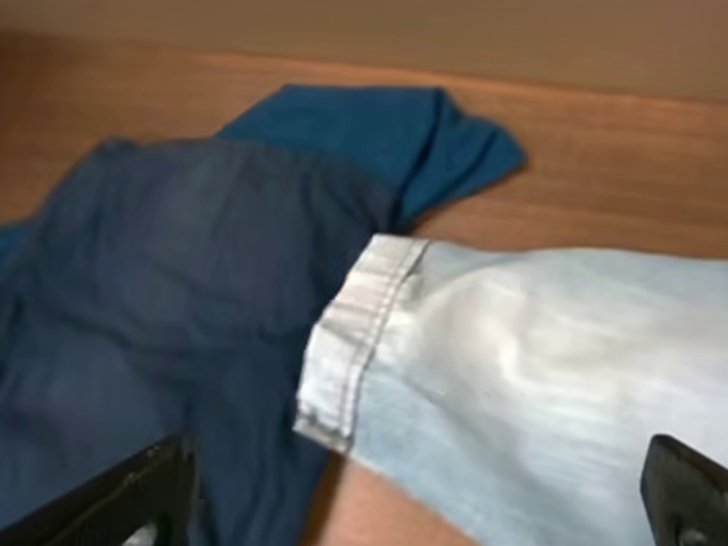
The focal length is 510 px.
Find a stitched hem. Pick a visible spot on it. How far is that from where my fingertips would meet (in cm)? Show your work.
Where the fingertips would meet: at (418, 461), depth ~ 9.5 cm
Stitched hem: at (353, 343), depth ~ 27.6 cm
Ahead = object depth - fingertip depth = 27.6 - 9.5 = 18.1 cm
Right of the fingertips ~ -3.7 cm
Down from the fingertips ~ 0.0 cm
Distance = sqrt(ahead**2 + right**2 + down**2) = sqrt(18.1**2 + (-3.7)**2 + 0.0**2) = 18.5 cm
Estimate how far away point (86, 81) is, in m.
0.452
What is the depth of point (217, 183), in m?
0.323
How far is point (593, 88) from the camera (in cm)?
35.3
